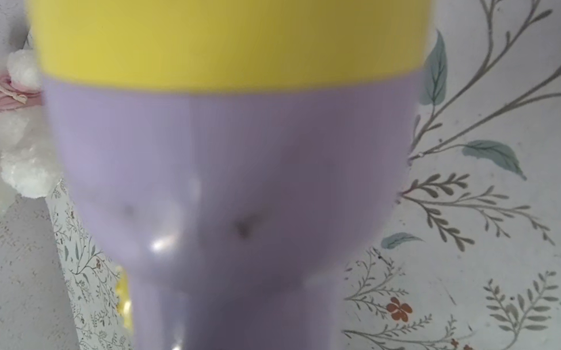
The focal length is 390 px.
The photo places the spot at x=544, y=34 at a depth of one hundred seventy-four millimetres.
Comparing how far the spot at x=401, y=331 and the spot at x=478, y=62 are from the camera, the farther is the spot at x=401, y=331.
The distance separating the spot at x=401, y=331 and the spot at x=8, y=223 is roughly seven hundred sixty-six millimetres.
Measured from the camera, the spot at x=523, y=331 is one hundred ninety-two millimetres away.
Measured in 3D, the distance from the spot at x=478, y=62 to the spot at x=523, y=331 is one hundred nineteen millimetres.
